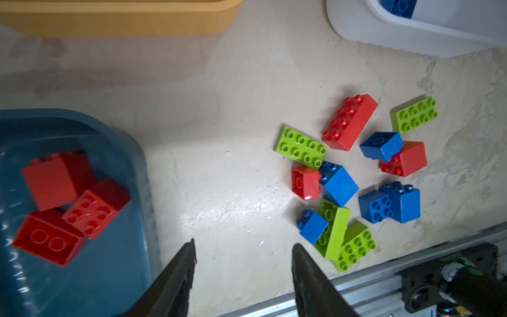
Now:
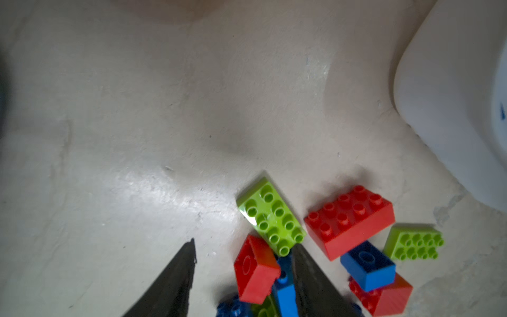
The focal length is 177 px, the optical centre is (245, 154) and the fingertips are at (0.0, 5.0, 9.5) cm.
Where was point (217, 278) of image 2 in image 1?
[286, 205]
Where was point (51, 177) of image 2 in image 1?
[175, 186]
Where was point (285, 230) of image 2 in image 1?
[311, 150]
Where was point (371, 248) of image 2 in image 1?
[380, 133]
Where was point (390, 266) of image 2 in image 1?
[395, 135]
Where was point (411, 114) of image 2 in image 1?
[351, 35]
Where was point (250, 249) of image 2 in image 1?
[296, 171]
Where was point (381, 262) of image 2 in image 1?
[388, 137]
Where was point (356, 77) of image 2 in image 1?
[306, 35]
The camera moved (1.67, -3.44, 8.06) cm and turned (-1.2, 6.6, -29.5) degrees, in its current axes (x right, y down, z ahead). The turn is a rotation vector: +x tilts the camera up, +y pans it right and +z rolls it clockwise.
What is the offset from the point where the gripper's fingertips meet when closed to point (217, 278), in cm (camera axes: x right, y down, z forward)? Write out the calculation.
Match in image 1: (286, 205)
Lens distortion: small
With the camera's turn undone = (286, 205) rotated by (1.2, -6.6, 29.5) degrees = (237, 209)
Parallax in y = 209 - 278 = -69 px
Pixels from centre = 209 - 154 = 55 px
Depth = (focal length * move down - pixels from centre * move ahead) / parallax = (177 * (-3.44) - 55 * 8.06) / (-69) = (-608.88 - 443.3) / (-69) = -1052.18 / (-69) = 15.2 cm
Right of the camera ≈ -2.5 cm
Down from the camera ≈ 10.0 cm
Offset = (right, down, depth) - fingertips = (-2.5, 10.0, 15.2) - (0.0, 5.0, 9.5) = (-2.5, 5.0, 5.7) cm
Between the fingers? no
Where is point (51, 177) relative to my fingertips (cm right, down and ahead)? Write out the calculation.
Match in image 1: (175, 186)
Lens distortion: small
With the camera's turn undone = (175, 186) rotated by (1.2, -6.6, 29.5) degrees = (145, 138)
Parallax in x = 145 - 51 = 94 px
Pixels from centre = 145 - 245 = -100 px
Depth = (focal length * move right - pixels from centre * move ahead) / parallax = (177 * 1.67 - (-100) * 8.06) / 94 = (295.59 - (-806)) / 94 = 1101.59 / 94 = 11.7 cm
Right of the camera = (x - centre x) * depth / focal length = (51 - 245) * 11.7 / 177 = -12.8 cm
Down from the camera = (y - centre y) * depth / focal length = (177 - 154) * 11.7 / 177 = 1.5 cm
Offset = (right, down, depth) - fingertips = (-12.8, 1.5, 11.7) - (0.0, 5.0, 9.5) = (-12.8, -3.5, 2.2) cm
Between the fingers? no
